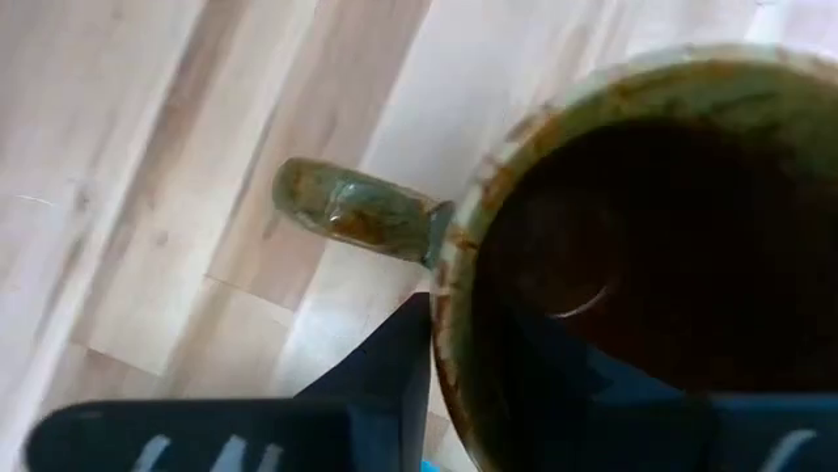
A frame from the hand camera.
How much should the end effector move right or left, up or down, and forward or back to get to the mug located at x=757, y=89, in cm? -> Right by 5 centimeters, up by 5 centimeters and back by 1 centimeter.
